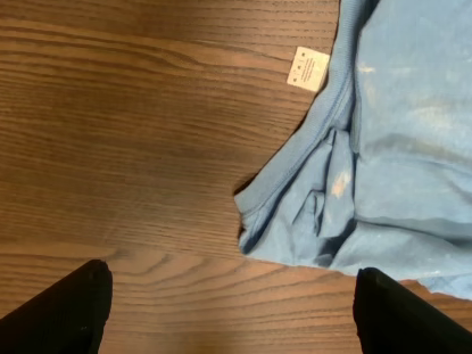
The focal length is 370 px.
Right or left: which way would the small white tag need to move to be horizontally centred in the frame?
[a] left
[b] right
a
is the fabric at pixel (x=428, y=183) left or right of the small white tag in this picture?
[a] right
[b] left
a
Down or up: in the picture, where is the fabric at pixel (x=428, y=183) compared with the small white tag?
[a] up
[b] down
b
